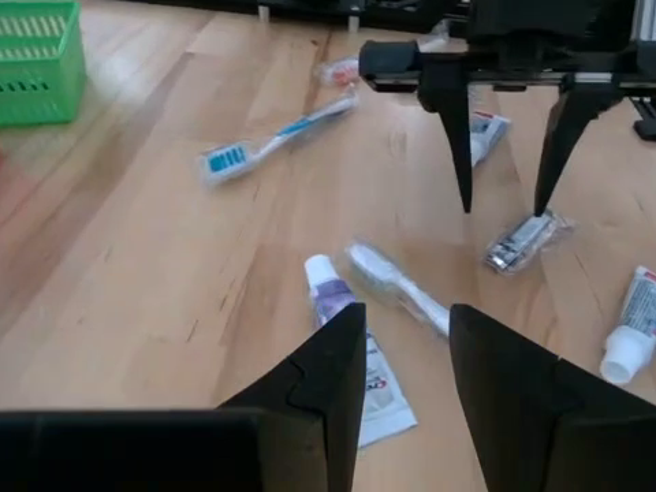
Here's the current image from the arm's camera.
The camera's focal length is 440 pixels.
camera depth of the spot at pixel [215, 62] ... 46 centimeters
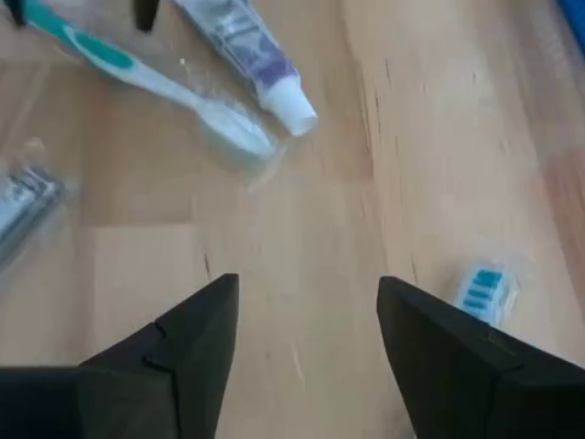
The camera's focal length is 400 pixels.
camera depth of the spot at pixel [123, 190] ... 17 centimeters
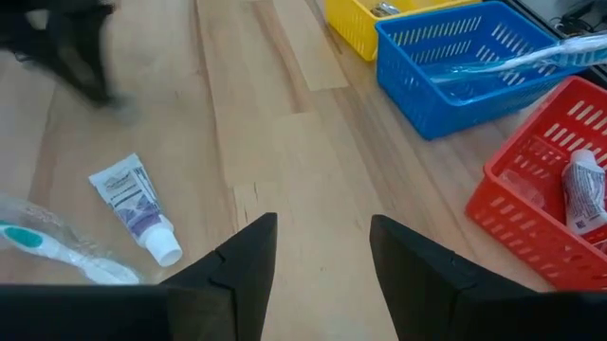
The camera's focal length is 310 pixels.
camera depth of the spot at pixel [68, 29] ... 22 centimeters
